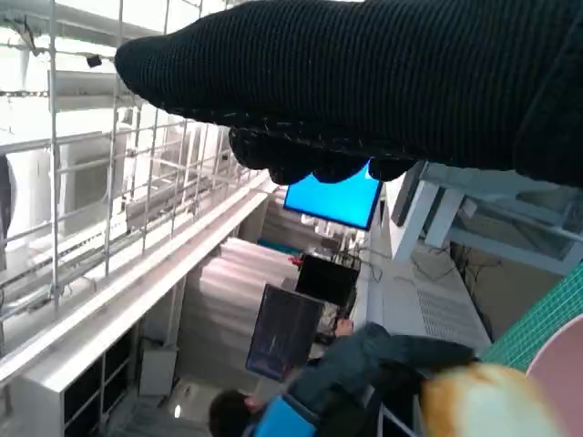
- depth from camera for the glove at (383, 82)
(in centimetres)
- about 6.1 cm
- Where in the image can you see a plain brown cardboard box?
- No plain brown cardboard box in view, so I can't say.
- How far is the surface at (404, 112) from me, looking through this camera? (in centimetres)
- about 6.1 cm
